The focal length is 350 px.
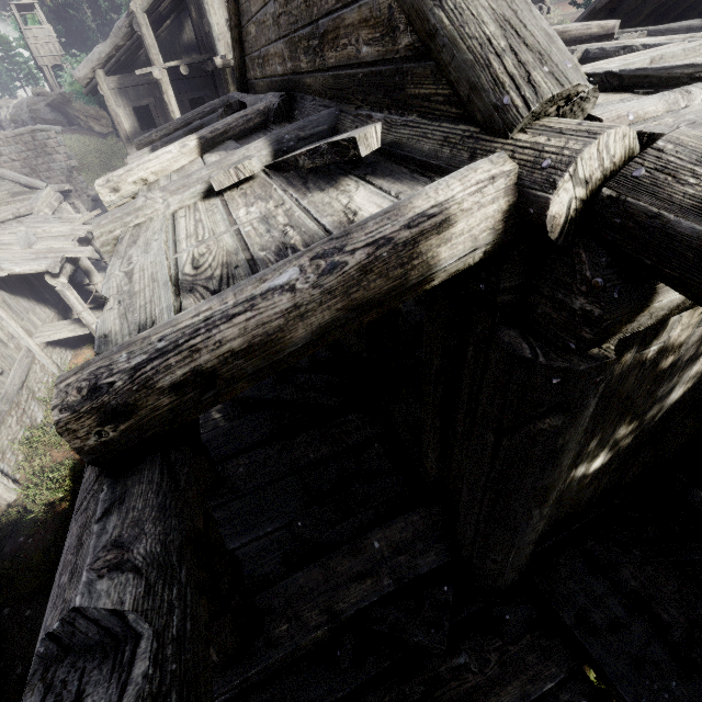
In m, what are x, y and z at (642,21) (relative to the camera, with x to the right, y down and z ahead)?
(8.04, -9.10, 9.69)

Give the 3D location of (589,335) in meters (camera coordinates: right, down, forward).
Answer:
(1.04, -0.07, 1.53)

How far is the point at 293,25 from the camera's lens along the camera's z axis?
3703 mm

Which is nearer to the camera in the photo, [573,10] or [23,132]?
[23,132]

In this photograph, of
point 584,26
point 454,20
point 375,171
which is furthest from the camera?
point 584,26

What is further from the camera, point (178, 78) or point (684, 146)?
point (178, 78)

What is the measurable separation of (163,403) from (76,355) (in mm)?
16550

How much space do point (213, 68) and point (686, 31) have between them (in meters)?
14.7

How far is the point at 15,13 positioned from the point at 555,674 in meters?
74.3

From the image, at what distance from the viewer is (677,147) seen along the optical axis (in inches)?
48.3

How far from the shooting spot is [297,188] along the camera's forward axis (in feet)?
8.11

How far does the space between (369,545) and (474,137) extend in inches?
124

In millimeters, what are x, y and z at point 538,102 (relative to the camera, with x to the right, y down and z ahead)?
(774, -1028, 1452)

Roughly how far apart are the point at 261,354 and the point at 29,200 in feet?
75.5

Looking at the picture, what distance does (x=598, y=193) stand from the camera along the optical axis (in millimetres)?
1428

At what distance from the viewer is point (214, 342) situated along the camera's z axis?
133cm

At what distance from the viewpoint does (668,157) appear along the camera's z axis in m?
1.23

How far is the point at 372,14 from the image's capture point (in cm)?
229

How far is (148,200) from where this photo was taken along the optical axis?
2955mm

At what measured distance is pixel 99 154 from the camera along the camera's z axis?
32906mm

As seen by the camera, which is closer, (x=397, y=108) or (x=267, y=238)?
(x=267, y=238)

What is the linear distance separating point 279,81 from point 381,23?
345 centimetres

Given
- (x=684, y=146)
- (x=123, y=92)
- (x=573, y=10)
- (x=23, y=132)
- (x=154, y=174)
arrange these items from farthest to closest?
(x=573, y=10), (x=23, y=132), (x=123, y=92), (x=154, y=174), (x=684, y=146)
